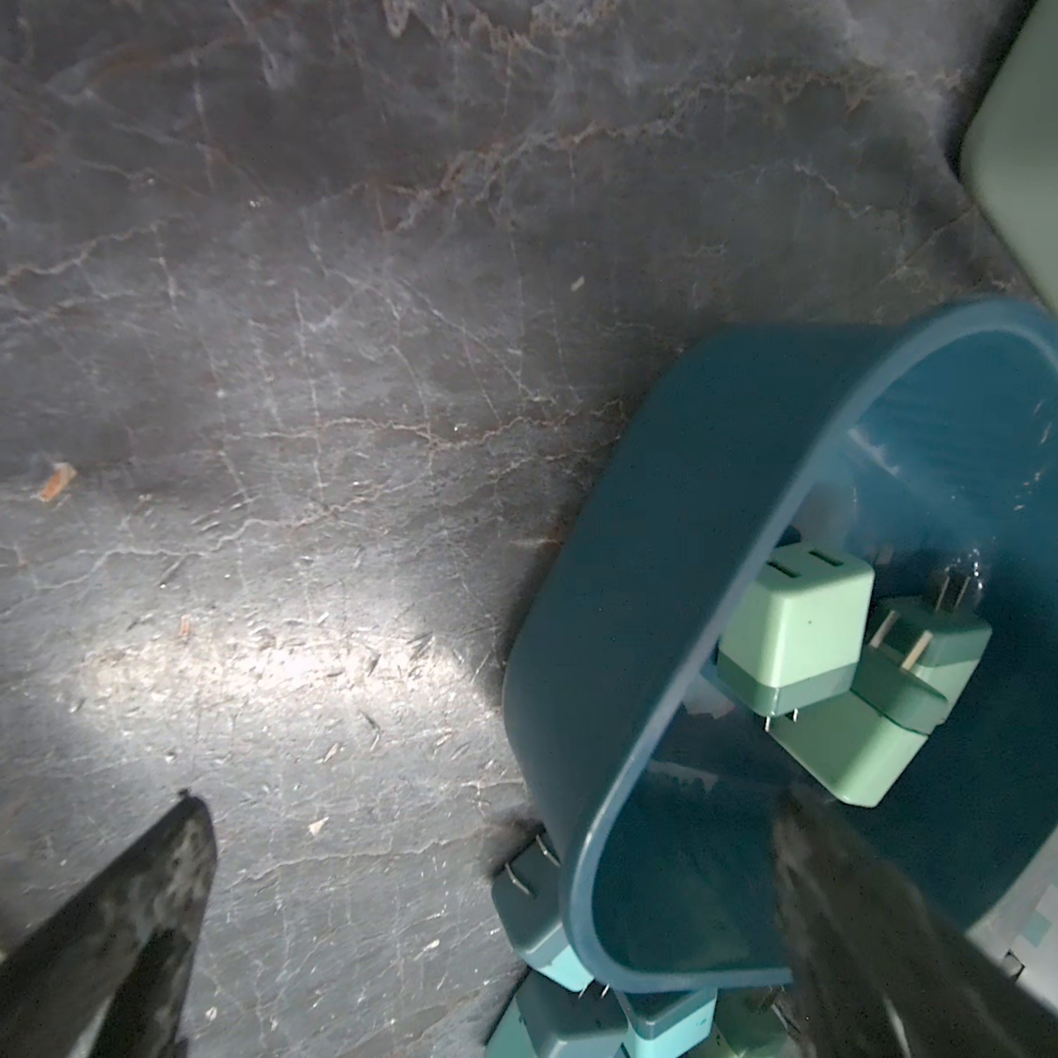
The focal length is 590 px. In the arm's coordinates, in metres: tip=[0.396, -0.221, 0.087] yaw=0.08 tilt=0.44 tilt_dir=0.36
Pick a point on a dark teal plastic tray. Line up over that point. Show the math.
Dark teal plastic tray: at (938, 443)
Going straight down, the gripper lands at: (373, 632)
Gap right in the picture: about 0.180 m
Gap up in the picture: about 0.035 m
Picture right, in the arm's axes = (cos(yaw), sin(yaw)) = (cos(0.08), sin(0.08)) = (0.997, 0.080)
Picture up, in the arm's axes = (-sin(yaw), cos(yaw)) = (-0.080, 0.997)
Move = gap right * picture right + gap up * picture up = 0.180 * (0.997, 0.080) + 0.035 * (-0.080, 0.997) = (0.177, 0.049) m
Goal = tip + move = (0.396, -0.221) + (0.177, 0.049) = (0.573, -0.172) m
Length of the move = sqrt(0.177^2 + 0.049^2) = 0.184 m
Lined up to begin with (within 0.02 m)? 0.184 >= 0.02, so no
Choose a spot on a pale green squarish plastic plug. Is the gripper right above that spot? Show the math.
Pale green squarish plastic plug: at (791, 641)
Going straight down, the gripper lands at: (373, 632)
Gap right in the picture: about 0.123 m
Gap up in the picture: about -0.017 m
Picture right, in the arm's axes = (cos(yaw), sin(yaw)) = (cos(0.08), sin(0.08)) = (0.997, 0.080)
Picture up, in the arm's axes = (-sin(yaw), cos(yaw)) = (-0.080, 0.997)
Move = gap right * picture right + gap up * picture up = 0.123 * (0.997, 0.080) + (-0.017) * (-0.080, 0.997) = (0.124, -0.007) m
Goal = tip + move = (0.396, -0.221) + (0.124, -0.007) = (0.520, -0.228) m
Length of the move = sqrt(0.124^2 + (-0.007)^2) = 0.124 m
Lined up (within 0.02 m)? 0.124 >= 0.02, so no
